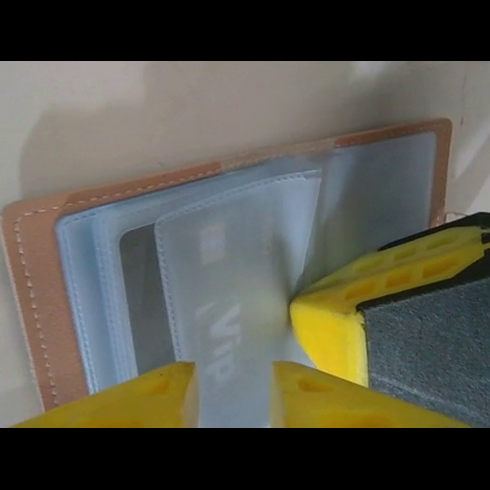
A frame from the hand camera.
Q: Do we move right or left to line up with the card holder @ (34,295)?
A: Left.
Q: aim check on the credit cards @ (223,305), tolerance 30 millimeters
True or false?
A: True.
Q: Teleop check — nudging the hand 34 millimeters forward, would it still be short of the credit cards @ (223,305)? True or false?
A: True.
